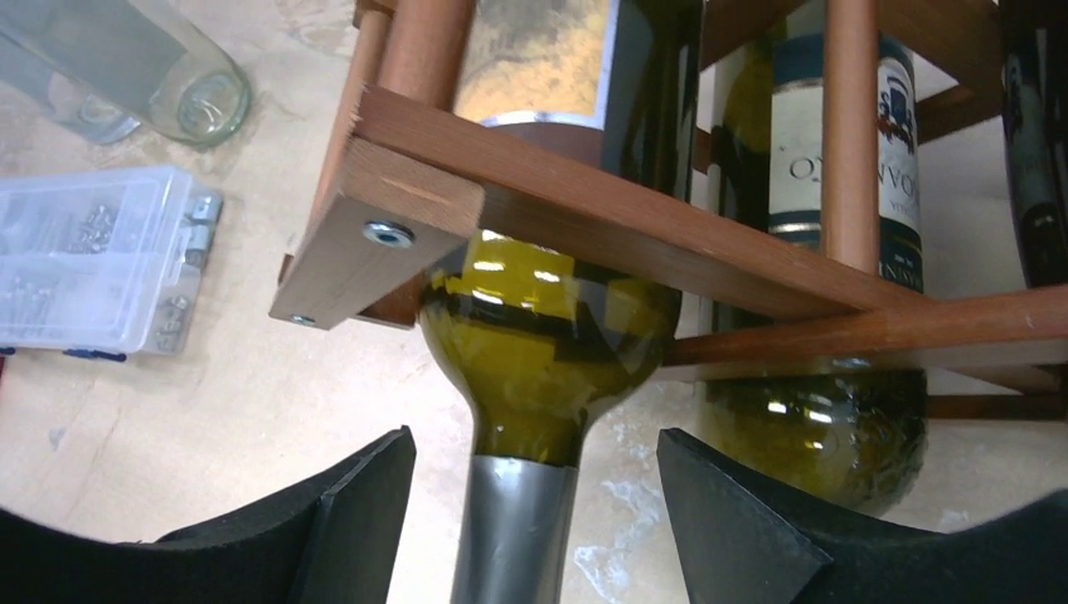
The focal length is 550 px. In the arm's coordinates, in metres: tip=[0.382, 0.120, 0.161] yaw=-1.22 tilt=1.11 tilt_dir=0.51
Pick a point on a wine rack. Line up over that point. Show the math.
Wine rack: pixel (428, 175)
Going straight down, the gripper lands at: (535, 443)
Error right in the picture ≈ 0.011 m (measured parallel to the ground, though from here the point appears left of the landing spot)
Error up in the picture ≈ 0.028 m
Picture right, in the arm's axes = (cos(yaw), sin(yaw)) = (cos(-1.22), sin(-1.22)) = (0.344, -0.939)
Picture up, in the arm's axes = (-sin(yaw), cos(yaw)) = (0.939, 0.344)
Move = error right × picture right + error up × picture up = 0.011 × (0.344, -0.939) + 0.028 × (0.939, 0.344) = (0.030, -0.001) m
New position = tip + move = (0.382, 0.120) + (0.030, -0.001) = (0.412, 0.119) m
Length of the move = √(0.030² + (-0.001)²) = 0.030 m
Lined up already (within 0.02 m)? 0.030 ≥ 0.02, so no
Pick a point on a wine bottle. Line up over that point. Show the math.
Wine bottle: pixel (1043, 239)
Going straight down, the gripper lands at: (535, 443)
Error right in the picture ≈ 0.128 m
Error up in the picture ≈ 0.042 m
Picture right, in the arm's axes = (cos(yaw), sin(yaw)) = (cos(-1.22), sin(-1.22)) = (0.344, -0.939)
Picture up, in the arm's axes = (-sin(yaw), cos(yaw)) = (0.939, 0.344)
Move = error right × picture right + error up × picture up = 0.128 × (0.344, -0.939) + 0.042 × (0.939, 0.344) = (0.083, -0.106) m
New position = tip + move = (0.382, 0.120) + (0.083, -0.106) = (0.465, 0.014) m
Length of the move = √(0.083² + (-0.106)²) = 0.135 m
Lined up already (within 0.02 m)? 0.135 ≥ 0.02, so no
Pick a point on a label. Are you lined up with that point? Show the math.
Label: pixel (795, 179)
Going straight down, the gripper lands at: (535, 443)
Error right in the picture ≈ 0.082 m
Error up in the picture ≈ 0.084 m
Picture right, in the arm's axes = (cos(yaw), sin(yaw)) = (cos(-1.22), sin(-1.22)) = (0.344, -0.939)
Picture up, in the arm's axes = (-sin(yaw), cos(yaw)) = (0.939, 0.344)
Move = error right × picture right + error up × picture up = 0.082 × (0.344, -0.939) + 0.084 × (0.939, 0.344) = (0.107, -0.048) m
New position = tip + move = (0.382, 0.120) + (0.107, -0.048) = (0.489, 0.072) m
Length of the move = √(0.107² + (-0.048)²) = 0.117 m
Lined up (within 0.02 m)? 0.117 ≥ 0.02, so no
